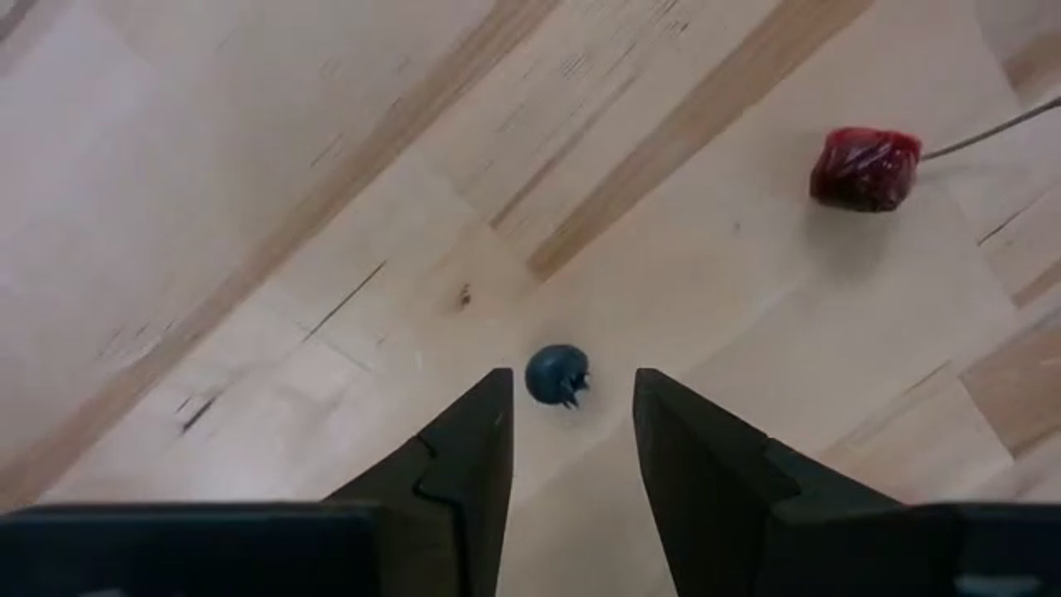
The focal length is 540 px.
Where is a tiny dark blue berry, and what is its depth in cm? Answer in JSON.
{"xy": [557, 373], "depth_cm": 12.6}
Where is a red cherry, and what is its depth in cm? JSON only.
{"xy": [864, 169], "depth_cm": 11.0}
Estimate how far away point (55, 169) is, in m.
0.114
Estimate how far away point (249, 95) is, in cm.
11.2
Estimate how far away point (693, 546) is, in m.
0.077
